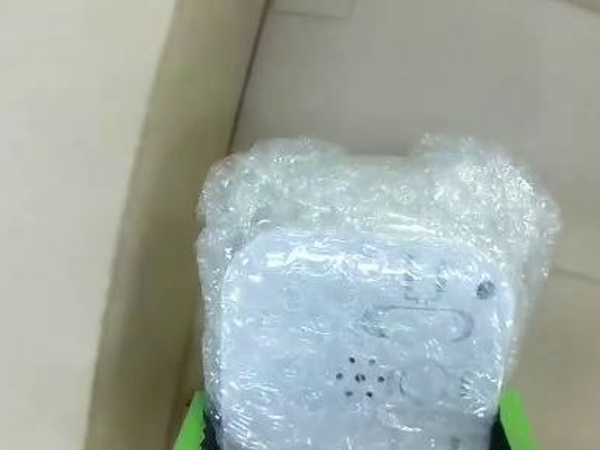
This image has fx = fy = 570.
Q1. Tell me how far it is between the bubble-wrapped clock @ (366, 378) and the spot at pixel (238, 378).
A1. ~3.1 cm

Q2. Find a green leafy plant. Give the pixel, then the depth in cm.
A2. I'd need a view that shows the green leafy plant, and this one doesn't.

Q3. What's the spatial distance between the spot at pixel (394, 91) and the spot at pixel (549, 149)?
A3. ~7.3 cm

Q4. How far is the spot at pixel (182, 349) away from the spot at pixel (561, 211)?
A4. ~17.3 cm

